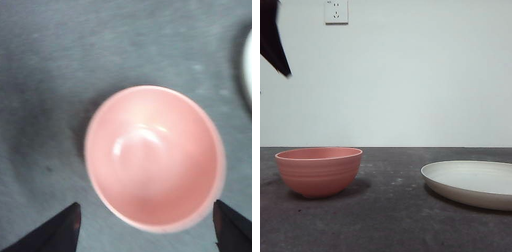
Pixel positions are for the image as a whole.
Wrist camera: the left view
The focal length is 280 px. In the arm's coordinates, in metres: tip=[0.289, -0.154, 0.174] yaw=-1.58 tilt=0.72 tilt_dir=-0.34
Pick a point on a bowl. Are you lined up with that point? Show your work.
Bowl: at (154, 157)
Going straight down, the gripper lands at: (105, 223)
Offset right in the picture ≈ 0.046 m
Offset up in the picture ≈ 0.065 m
Picture right, in the arm's axes = (cos(yaw), sin(yaw)) = (cos(-1.58), sin(-1.58)) = (-0.009, -1.000)
Picture up, in the arm's axes = (-sin(yaw), cos(yaw)) = (1.000, -0.009)
Move = offset right * picture right + offset up * picture up = 0.046 * (-0.009, -1.000) + 0.065 * (1.000, -0.009) = (0.065, -0.047) m
Target = tip + move = (0.289, -0.154) + (0.065, -0.047) = (0.354, -0.201) m
Length of the move = sqrt(0.065^2 + (-0.047)^2) = 0.080 m
Lined up (within 0.02 m)? 0.080 >= 0.02, so no
